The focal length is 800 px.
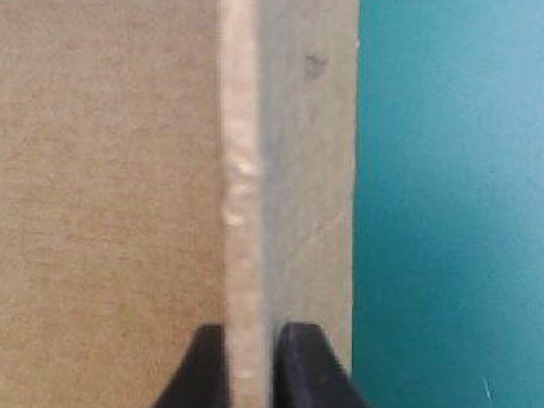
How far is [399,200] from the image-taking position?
0.376 meters

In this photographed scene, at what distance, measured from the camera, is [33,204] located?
0.179m

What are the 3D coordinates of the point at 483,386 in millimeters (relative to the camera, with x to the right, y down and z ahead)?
(90, 78, 348)

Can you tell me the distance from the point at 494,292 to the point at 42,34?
0.247 m

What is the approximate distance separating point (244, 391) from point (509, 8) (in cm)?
32.1

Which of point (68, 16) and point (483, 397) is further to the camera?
point (483, 397)

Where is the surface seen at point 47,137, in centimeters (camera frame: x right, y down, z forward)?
(-5.0, -1.5, 17.5)

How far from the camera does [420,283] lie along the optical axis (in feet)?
1.199

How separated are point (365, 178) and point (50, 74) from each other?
232mm

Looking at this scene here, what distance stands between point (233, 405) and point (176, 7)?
0.097 m

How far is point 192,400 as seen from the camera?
0.095 meters

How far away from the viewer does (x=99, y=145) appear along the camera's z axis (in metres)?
0.174

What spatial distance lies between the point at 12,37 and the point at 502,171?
251mm

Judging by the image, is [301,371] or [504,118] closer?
[301,371]

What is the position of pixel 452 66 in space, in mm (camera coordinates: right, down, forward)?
(86, -65, 379)

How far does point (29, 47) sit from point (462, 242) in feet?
0.794

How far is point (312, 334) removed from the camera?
11.6 cm

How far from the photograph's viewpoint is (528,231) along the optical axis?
35.3 cm

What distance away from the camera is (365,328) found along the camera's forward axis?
37.1 cm

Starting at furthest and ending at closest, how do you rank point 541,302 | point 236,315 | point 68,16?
point 541,302 → point 68,16 → point 236,315

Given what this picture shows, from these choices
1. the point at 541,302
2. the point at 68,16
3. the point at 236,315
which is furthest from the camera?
the point at 541,302

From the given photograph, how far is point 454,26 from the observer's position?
15.06 inches

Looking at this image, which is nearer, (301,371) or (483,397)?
(301,371)
